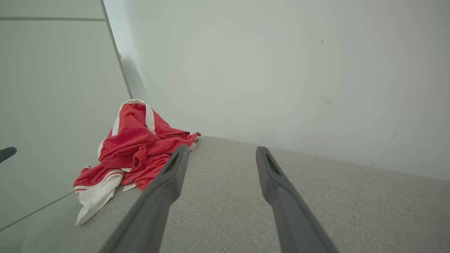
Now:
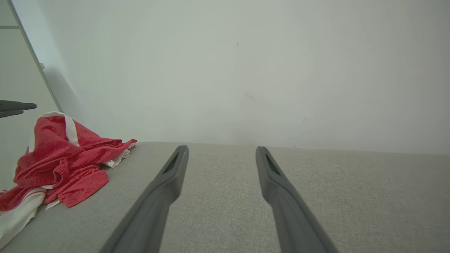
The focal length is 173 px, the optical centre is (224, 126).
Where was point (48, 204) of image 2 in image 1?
[125, 186]
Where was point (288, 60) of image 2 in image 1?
[388, 63]
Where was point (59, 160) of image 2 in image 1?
[139, 146]
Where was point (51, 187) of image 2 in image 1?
[129, 170]
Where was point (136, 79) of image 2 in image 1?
[202, 74]
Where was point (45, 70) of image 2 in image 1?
[122, 59]
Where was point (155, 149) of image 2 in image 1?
[220, 147]
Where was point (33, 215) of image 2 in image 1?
[112, 194]
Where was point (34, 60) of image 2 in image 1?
[115, 51]
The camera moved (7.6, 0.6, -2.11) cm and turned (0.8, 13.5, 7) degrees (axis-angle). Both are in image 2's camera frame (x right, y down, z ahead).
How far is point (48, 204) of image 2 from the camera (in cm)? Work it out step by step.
Same point in image 1: (125, 186)
Lens distortion: too large to triangulate
Depth by eye ≈ 31.4 cm
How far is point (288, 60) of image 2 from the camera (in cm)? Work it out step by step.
Same point in image 1: (388, 63)
Lens distortion: too large to triangulate
Depth by eye ≈ 46.2 cm
